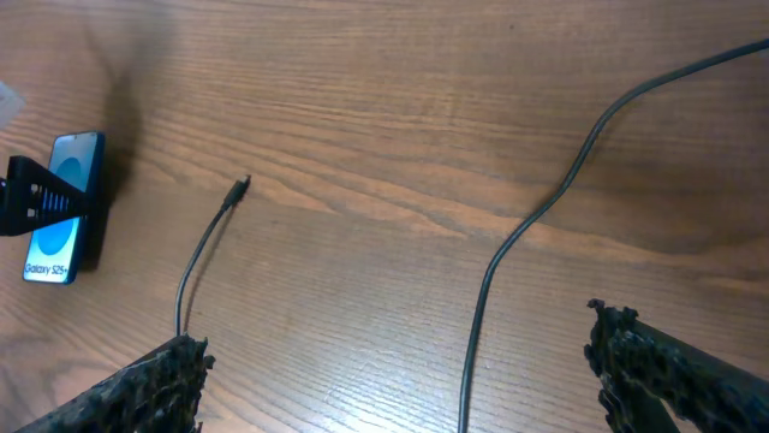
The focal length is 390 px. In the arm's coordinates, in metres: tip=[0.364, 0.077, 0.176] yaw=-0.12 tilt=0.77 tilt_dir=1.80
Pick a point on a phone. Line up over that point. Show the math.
Phone: pixel (57, 242)
Where the gripper would land: (465, 339)
Error right in the picture ≈ -0.378 m
Error up in the picture ≈ 0.081 m
Picture right, in the arm's axes = (cos(yaw), sin(yaw)) = (cos(-0.12), sin(-0.12)) = (0.993, -0.120)
Picture up, in the arm's axes = (-sin(yaw), cos(yaw)) = (0.120, 0.993)
Move = error right × picture right + error up × picture up = -0.378 × (0.993, -0.120) + 0.081 × (0.120, 0.993) = (-0.366, 0.126) m
Target = tip + move = (0.364, 0.077) + (-0.366, 0.126) = (-0.002, 0.203) m
Length of the move = √((-0.366)² + 0.126²) = 0.387 m
Lined up already (within 0.02 m)? 0.387 ≥ 0.02, so no
